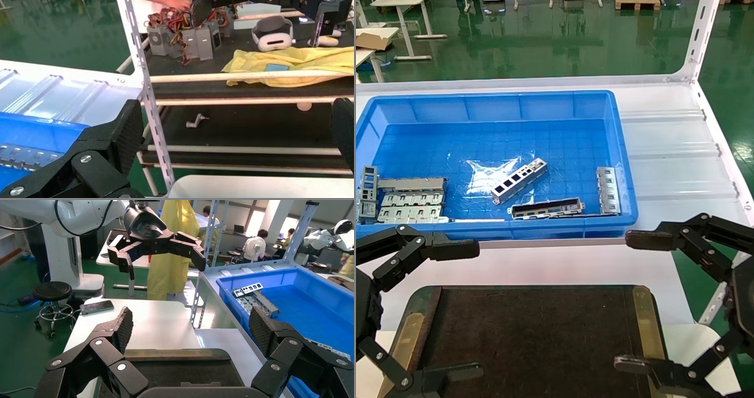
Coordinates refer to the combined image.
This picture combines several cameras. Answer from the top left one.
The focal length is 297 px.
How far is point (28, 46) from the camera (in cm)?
397.0
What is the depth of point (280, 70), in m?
1.164
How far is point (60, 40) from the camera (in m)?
4.099
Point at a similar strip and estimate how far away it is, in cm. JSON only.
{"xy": [21, 156], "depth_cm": 46.3}
